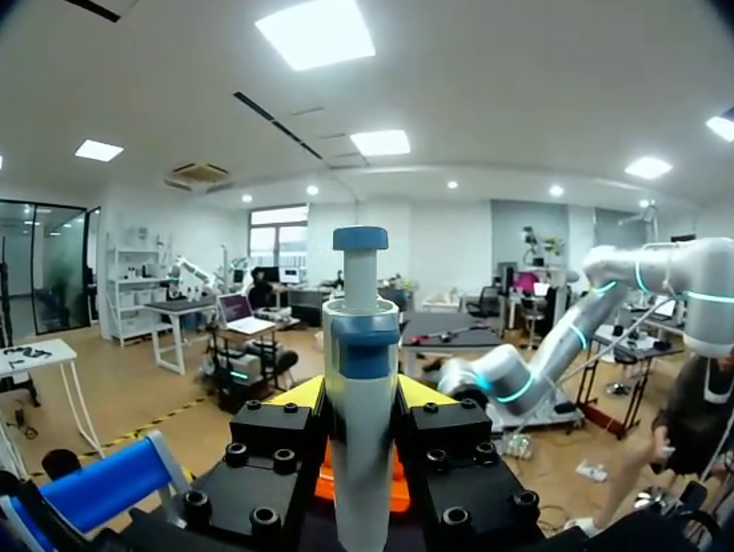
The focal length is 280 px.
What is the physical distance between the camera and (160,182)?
3.593 meters

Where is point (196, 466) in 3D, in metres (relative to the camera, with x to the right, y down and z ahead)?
(-1.057, 1.203, 1.236)

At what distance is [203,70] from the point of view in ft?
4.503

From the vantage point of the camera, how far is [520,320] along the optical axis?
4441 millimetres

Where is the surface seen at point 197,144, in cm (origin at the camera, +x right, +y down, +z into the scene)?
(-194.0, -151.3, 258.1)

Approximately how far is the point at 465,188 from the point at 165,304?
474.8cm

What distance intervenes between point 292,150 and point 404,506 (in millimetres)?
3511

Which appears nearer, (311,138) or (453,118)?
(453,118)

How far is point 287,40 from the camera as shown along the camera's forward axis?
120.6 centimetres

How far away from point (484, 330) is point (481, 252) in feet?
10.999

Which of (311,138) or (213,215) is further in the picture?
(213,215)

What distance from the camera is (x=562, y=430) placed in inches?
62.61

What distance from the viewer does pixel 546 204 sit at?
470.2 centimetres

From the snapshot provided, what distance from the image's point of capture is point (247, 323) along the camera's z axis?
6.864ft

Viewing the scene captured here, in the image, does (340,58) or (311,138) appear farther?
(311,138)

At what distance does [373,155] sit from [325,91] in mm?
1525

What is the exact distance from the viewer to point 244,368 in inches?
94.85
